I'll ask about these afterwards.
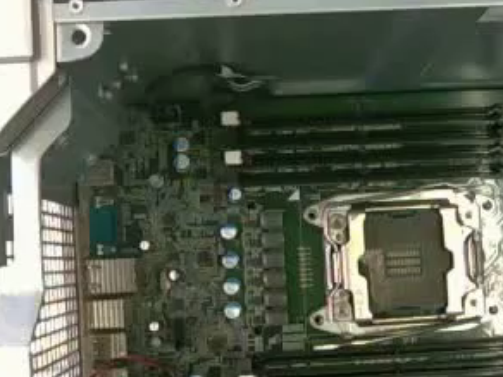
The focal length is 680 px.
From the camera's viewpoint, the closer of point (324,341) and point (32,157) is point (32,157).
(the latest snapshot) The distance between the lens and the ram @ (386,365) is 0.35 m.
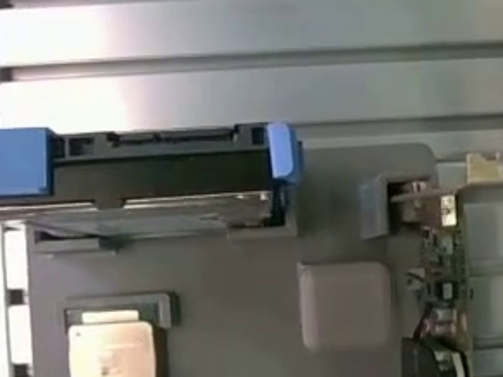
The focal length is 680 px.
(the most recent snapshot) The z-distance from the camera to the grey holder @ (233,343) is 0.35 m.
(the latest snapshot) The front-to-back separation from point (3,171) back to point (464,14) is 0.17 m.
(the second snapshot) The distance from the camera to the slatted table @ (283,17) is 0.38 m.
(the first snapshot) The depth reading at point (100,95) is 0.27 m.
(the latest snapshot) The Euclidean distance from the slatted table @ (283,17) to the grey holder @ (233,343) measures 0.18 m.
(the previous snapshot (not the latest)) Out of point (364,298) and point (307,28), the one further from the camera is point (364,298).
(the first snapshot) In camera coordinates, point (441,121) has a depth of 0.36 m.
